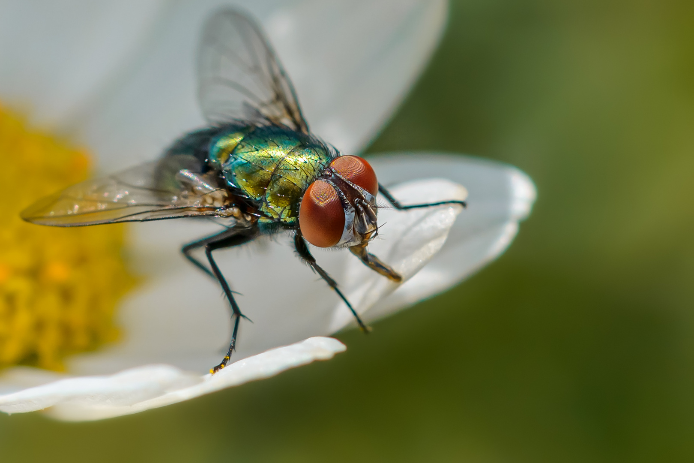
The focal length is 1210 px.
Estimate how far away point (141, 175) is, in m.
0.036
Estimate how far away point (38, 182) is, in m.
0.042
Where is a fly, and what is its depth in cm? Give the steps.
Location: (240, 168)
Endpoints: (25, 209), (462, 202)
Size in pixels = √((462 - 25)² + (209 - 202)²) = 437 px
Real size ≈ 1.3 cm
Depth = focal length · real size / size in pixels = 1210 · 1.3 / 437 = 3.6 cm
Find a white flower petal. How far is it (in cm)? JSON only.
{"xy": [471, 226], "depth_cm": 3.6}
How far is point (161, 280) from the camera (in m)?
0.043
